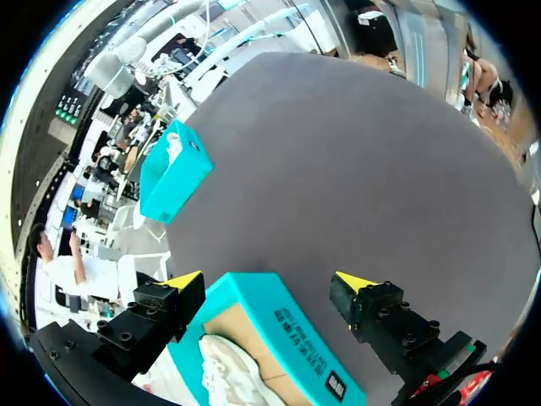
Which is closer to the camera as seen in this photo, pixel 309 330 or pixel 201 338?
pixel 309 330

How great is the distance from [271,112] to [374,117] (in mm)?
324

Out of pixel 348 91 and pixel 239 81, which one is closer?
pixel 348 91

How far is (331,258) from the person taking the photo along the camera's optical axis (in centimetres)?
31.0

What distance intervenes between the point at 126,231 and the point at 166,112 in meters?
3.088

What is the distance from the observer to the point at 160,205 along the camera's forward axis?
55.9 centimetres

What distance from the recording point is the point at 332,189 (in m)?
0.351

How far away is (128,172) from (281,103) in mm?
2188

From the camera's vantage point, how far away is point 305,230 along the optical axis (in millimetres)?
355

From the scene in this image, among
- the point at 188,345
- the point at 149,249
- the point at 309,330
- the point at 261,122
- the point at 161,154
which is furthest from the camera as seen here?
the point at 149,249

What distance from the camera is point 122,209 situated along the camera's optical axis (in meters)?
1.477

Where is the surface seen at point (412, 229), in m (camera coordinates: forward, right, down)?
(0.243, 0.258, 0.040)

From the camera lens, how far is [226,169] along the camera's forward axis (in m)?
0.549

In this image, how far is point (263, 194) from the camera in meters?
0.439

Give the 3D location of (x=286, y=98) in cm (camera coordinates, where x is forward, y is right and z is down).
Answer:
(52.0, 6.0, -36.5)

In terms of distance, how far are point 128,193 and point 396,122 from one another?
3.108m

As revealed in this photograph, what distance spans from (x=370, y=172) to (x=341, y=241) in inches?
6.04

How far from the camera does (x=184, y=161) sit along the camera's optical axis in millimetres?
506

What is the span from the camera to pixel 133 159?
1.636 m

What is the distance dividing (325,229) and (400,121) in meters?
0.321

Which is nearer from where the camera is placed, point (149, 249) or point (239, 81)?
point (239, 81)

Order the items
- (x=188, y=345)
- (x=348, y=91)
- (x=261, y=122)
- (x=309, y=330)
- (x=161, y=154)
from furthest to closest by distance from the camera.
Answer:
(x=161, y=154)
(x=261, y=122)
(x=348, y=91)
(x=188, y=345)
(x=309, y=330)

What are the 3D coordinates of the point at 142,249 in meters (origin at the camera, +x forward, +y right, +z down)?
(2.498, -2.212, 0.746)
